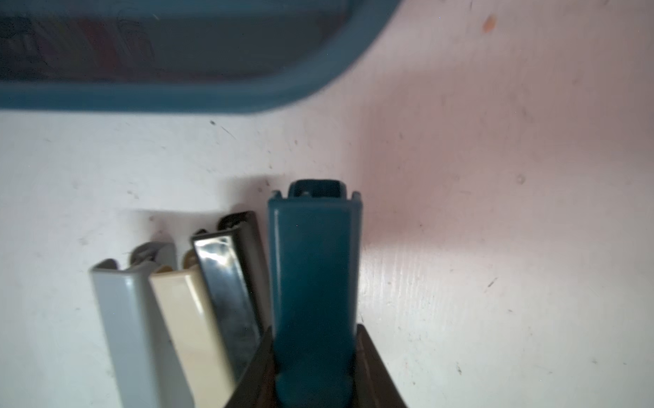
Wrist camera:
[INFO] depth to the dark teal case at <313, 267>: 0.068 m
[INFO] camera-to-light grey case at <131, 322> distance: 0.125 m
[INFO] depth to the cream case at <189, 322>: 0.124 m
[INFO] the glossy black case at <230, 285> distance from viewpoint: 0.120 m
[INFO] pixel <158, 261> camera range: 0.136 m
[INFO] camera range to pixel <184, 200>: 0.143 m
